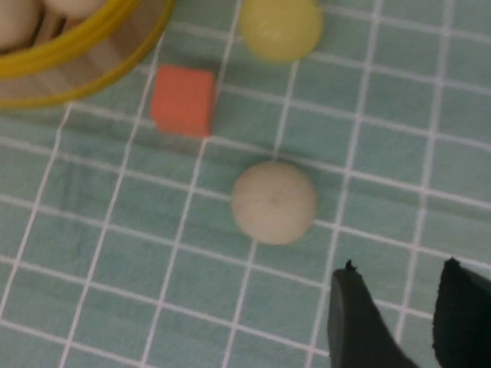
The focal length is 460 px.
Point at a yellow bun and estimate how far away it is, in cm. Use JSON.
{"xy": [282, 23], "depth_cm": 29.8}
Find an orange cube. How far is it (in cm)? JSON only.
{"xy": [184, 90], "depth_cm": 29.0}
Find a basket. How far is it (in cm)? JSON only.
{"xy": [77, 55], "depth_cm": 27.5}
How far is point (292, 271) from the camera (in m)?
0.294
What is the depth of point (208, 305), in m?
0.293
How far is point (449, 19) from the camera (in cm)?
33.0
